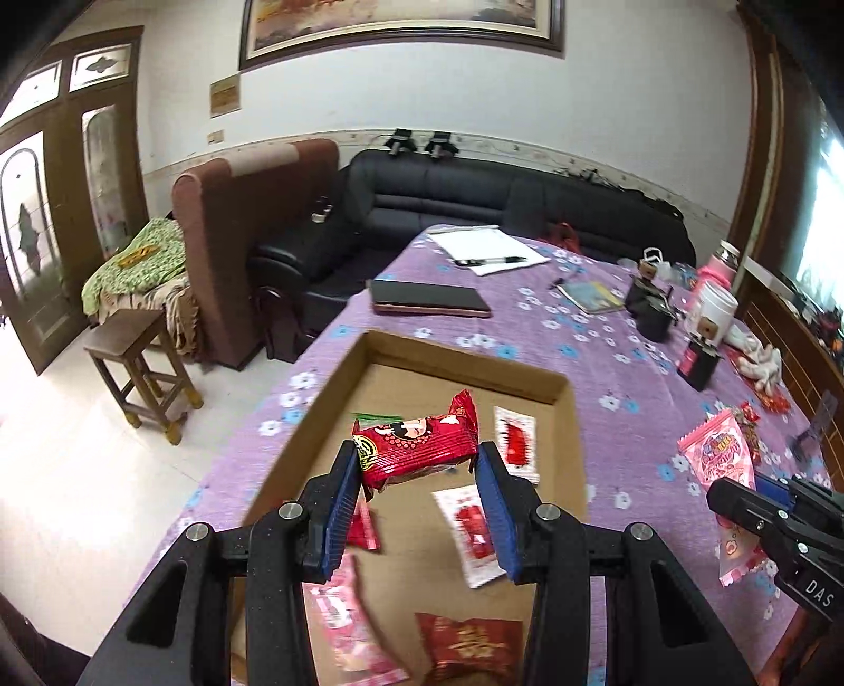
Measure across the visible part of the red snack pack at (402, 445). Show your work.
True size ~ 4.5 cm
Edge pixels: (358, 458), (477, 424)
Apparent size = sqrt((477 - 358)**2 + (458 - 424)**2) = 124 px
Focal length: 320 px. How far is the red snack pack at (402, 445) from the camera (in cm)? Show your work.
Depth = focal length * true size / apparent size = 320 * 4.5 / 124 = 11.6 cm
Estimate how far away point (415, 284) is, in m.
0.440
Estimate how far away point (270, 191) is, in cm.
112.7
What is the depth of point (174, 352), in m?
1.010
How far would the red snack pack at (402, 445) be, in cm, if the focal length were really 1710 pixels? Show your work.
Depth = focal length * true size / apparent size = 1710 * 4.5 / 124 = 62.1 cm
